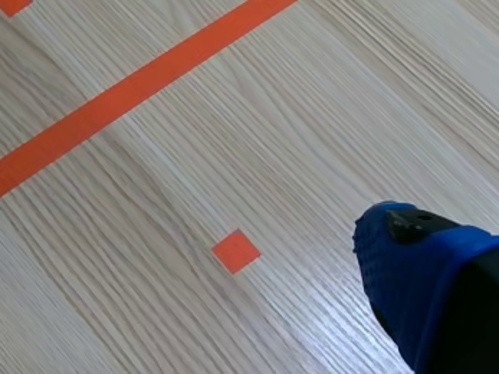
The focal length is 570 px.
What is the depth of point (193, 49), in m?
0.357
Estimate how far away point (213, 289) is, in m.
0.301
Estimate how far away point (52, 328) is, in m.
0.287
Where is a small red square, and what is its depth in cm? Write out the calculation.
Pixel: (235, 251)
Endpoints: (223, 237), (246, 265)
Span in pixels = √((246 - 223)² + (265 - 237)²) = 36 px
True span ≈ 2.0 cm
Distance = focal length × true span / span in pixels = 570 × 2.0 / 36 = 31.7 cm
